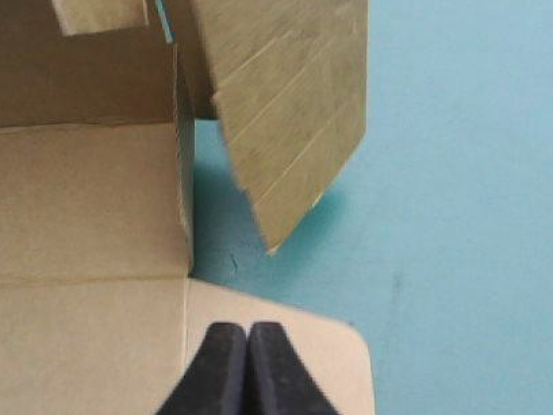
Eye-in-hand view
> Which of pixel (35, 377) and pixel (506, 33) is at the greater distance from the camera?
Pixel (506, 33).
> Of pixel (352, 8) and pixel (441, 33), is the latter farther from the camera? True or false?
True.
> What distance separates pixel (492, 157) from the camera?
43.2cm.
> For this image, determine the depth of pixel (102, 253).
39.7cm.
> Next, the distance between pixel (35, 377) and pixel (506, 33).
38.0cm.
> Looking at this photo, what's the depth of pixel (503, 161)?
43.1cm.
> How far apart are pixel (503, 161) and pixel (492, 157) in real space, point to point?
0.7cm.
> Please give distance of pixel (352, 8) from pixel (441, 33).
18.3cm.
